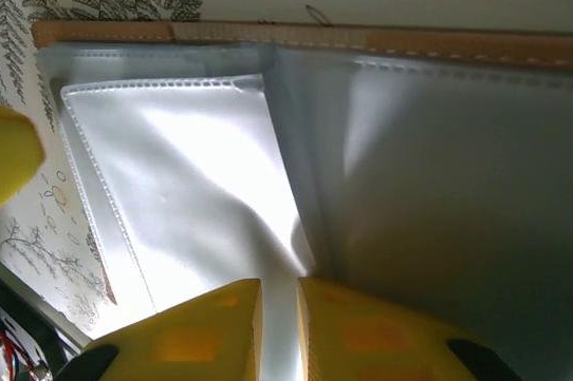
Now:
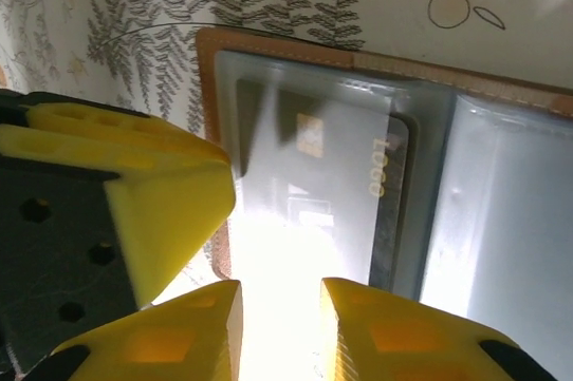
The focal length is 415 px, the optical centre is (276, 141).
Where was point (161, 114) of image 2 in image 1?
[15, 90]
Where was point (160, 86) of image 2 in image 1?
[7, 55]
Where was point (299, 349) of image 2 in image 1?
hidden
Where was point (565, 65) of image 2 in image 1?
out of view
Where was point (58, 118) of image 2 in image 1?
out of view
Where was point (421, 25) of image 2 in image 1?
out of view
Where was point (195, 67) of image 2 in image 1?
[33, 26]
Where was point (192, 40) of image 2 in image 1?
out of view
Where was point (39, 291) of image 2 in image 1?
out of view
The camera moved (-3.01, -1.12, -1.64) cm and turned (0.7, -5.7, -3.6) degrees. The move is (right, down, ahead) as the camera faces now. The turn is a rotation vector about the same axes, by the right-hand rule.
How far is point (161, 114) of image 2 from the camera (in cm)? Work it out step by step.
Same point in image 1: (15, 90)
Lens distortion: small
Without the rotation = (15, 90) rotated by (-0.7, 5.7, 3.6) degrees = (73, 84)
Shift in x = 73 - 161 = -88 px
Pixels from centre = 73 - 276 = -203 px
Depth = (focal length · move right - pixels from centre · move ahead) / shift = (415 · (-3.01) - (-203) · (-1.64)) / (-88) = (-1249.15 - 332.92) / (-88) = -1582.07 / (-88) = 18.0 cm
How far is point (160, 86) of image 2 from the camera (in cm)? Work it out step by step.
Same point in image 1: (7, 55)
Lens distortion: small
Without the rotation = (7, 55) rotated by (-0.7, 5.7, 3.6) degrees = (68, 50)
Shift in x = 68 - 160 = -92 px
Pixels from centre = 68 - 276 = -208 px
Depth = (focal length · move right - pixels from centre · move ahead) / shift = (415 · (-3.01) - (-208) · (-1.64)) / (-92) = (-1249.15 - 341.12) / (-92) = -1590.27 / (-92) = 17.3 cm
